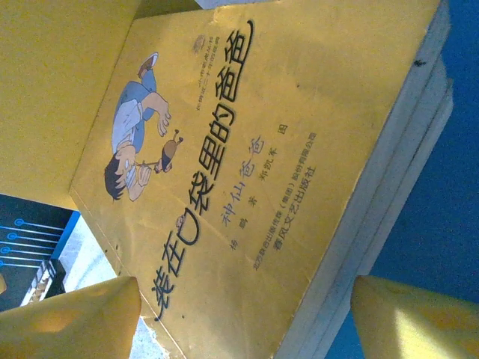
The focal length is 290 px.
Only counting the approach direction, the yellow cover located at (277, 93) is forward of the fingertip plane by 0.04 metres.
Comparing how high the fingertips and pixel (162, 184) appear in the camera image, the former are lower.
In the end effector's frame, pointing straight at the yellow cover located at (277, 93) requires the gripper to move up.
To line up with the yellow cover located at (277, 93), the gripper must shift right.
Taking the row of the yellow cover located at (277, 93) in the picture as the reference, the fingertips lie below it.
